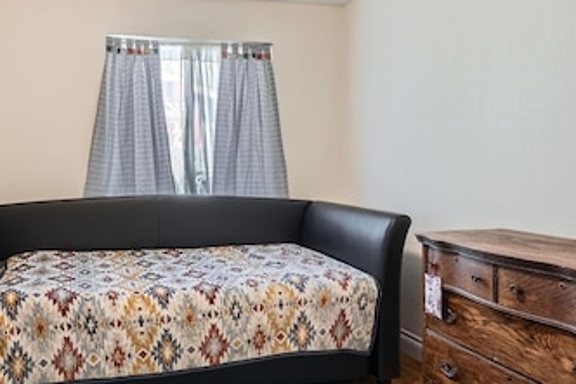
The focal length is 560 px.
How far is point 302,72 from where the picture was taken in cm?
408

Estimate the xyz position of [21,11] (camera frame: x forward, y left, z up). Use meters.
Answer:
(3.30, 1.71, 1.16)

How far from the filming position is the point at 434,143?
3.22m

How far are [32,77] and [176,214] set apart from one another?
129cm

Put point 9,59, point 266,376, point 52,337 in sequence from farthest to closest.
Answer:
1. point 9,59
2. point 266,376
3. point 52,337

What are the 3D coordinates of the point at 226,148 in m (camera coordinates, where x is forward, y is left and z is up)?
(3.85, 0.44, 0.31)

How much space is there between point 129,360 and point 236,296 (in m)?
0.56

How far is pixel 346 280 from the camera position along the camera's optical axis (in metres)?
2.89

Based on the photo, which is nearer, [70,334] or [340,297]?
[70,334]

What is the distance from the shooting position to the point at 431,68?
3210 millimetres

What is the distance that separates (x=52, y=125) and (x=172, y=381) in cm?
183

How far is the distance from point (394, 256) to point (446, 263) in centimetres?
53

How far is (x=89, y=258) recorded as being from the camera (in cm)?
311

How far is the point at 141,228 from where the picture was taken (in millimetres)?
3468

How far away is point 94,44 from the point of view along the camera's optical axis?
11.5 ft

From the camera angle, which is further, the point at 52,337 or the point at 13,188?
the point at 13,188

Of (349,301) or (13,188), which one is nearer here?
(349,301)

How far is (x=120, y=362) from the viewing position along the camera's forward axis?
2455 mm

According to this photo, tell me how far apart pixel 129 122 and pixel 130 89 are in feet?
0.72

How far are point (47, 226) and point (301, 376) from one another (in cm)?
170

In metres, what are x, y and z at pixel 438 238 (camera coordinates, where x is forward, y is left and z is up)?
(2.44, -0.60, -0.18)

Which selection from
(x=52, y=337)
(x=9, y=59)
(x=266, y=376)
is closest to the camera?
(x=52, y=337)

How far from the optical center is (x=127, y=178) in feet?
11.8
